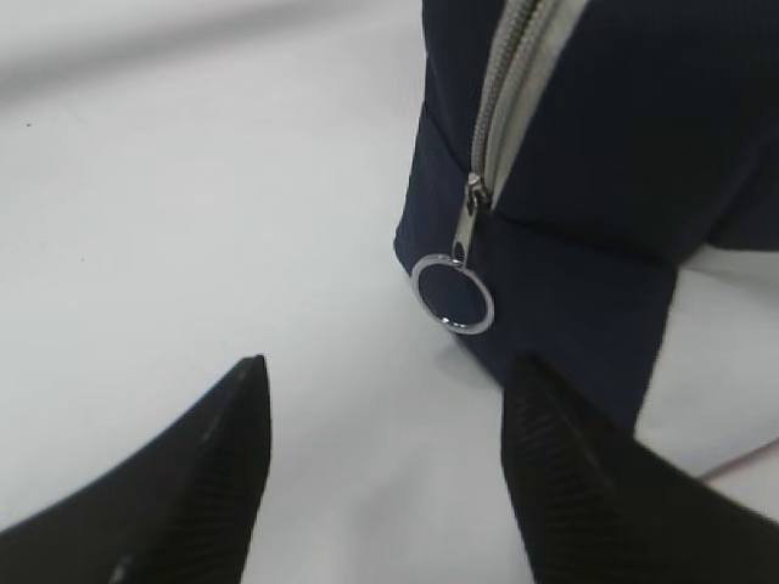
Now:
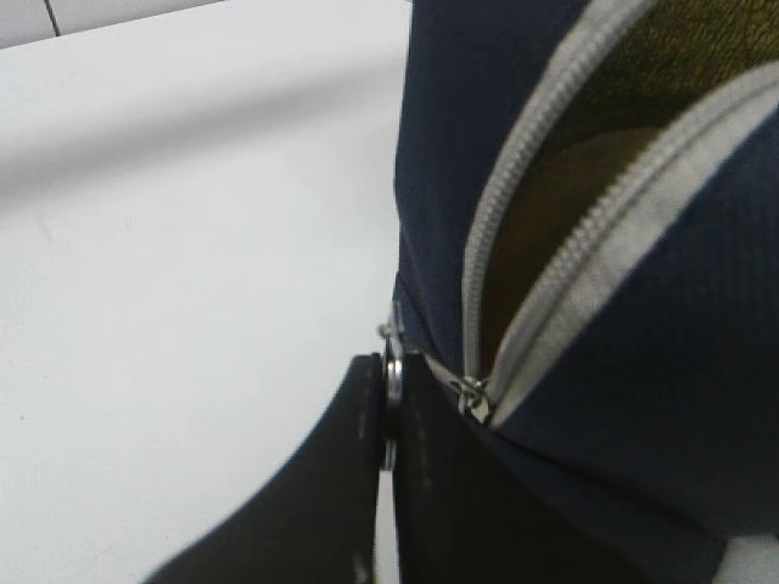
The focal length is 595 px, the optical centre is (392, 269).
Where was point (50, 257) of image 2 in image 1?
[86, 141]
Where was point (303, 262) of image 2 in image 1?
[321, 145]
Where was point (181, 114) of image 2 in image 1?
[193, 23]
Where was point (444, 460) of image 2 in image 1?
on the gripper
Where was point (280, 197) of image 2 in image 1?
[295, 93]
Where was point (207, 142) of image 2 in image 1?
[221, 47]
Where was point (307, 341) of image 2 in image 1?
[329, 207]
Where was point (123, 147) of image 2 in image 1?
[141, 51]
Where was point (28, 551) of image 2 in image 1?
[103, 360]
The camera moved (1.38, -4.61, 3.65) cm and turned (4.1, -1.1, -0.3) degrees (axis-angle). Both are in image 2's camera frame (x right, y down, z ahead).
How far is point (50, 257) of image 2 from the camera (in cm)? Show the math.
Same point in image 1: (86, 141)
Lens distortion: small
With the camera's turn undone = (86, 141) rotated by (-4.1, 1.1, 0.3) degrees = (105, 184)
Disparity in y = 184 - 257 = -73 px
Pixels from centre = 184 - 269 = -85 px
Depth = (focal length × move down - pixels from centre × move ahead) / disparity = (595 × (-4.61) - (-85) × 3.65) / (-73) = (-2742.95 - (-310.25)) / (-73) = -2432.7 / (-73) = 33.3 cm
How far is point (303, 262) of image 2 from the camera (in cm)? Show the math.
Same point in image 1: (321, 145)
Lens distortion: small
With the camera's turn undone = (321, 145) rotated by (-4.1, 1.1, 0.3) degrees = (334, 189)
Disparity in y = 189 - 262 = -73 px
Pixels from centre = 189 - 269 = -80 px
Depth = (focal length × move down - pixels from centre × move ahead) / disparity = (595 × (-4.61) - (-80) × 3.65) / (-73) = (-2742.95 - (-292)) / (-73) = -2450.95 / (-73) = 33.6 cm
